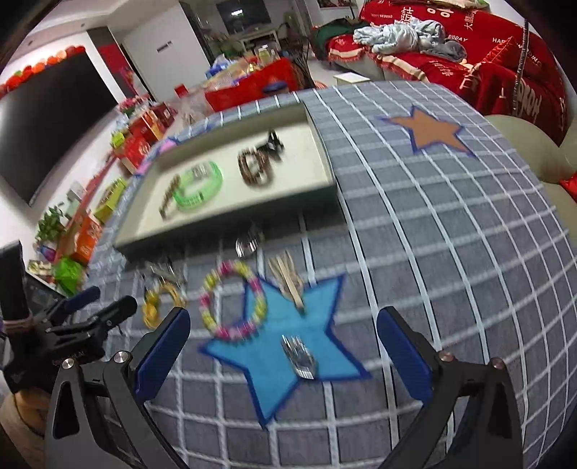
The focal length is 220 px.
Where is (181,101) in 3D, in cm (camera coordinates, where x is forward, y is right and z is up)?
(75.0, -44.2, 63.9)

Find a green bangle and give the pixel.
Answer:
(197, 188)

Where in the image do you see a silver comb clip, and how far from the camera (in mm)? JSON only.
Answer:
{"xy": [299, 355], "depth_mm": 146}

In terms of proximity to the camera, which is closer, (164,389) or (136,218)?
(164,389)

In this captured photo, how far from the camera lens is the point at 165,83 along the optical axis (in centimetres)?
317.1

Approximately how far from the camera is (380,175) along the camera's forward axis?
21.7 cm

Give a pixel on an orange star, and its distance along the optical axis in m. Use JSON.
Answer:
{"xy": [428, 133], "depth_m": 0.237}

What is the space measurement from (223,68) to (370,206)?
1.139 metres

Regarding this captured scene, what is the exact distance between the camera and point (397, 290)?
0.503 ft

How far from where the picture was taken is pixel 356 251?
0.180m

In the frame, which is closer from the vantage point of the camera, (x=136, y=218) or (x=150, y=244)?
(x=150, y=244)

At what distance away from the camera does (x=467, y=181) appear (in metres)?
0.181

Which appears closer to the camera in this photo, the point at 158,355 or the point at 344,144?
the point at 158,355

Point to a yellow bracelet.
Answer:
[157,303]

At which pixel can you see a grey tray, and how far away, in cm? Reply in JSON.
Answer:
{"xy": [224, 231], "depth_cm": 22.6}

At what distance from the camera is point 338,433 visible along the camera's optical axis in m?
0.110

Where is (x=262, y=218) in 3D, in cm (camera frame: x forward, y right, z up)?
(21.2, -1.9, 2.8)

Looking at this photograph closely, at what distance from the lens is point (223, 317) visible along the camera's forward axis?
0.182 m

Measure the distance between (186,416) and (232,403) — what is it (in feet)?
0.166

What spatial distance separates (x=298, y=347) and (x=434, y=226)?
15.9 centimetres

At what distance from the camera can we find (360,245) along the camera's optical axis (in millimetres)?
182

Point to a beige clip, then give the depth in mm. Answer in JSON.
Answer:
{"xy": [288, 278], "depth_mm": 182}

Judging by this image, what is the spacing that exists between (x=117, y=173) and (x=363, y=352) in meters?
2.452
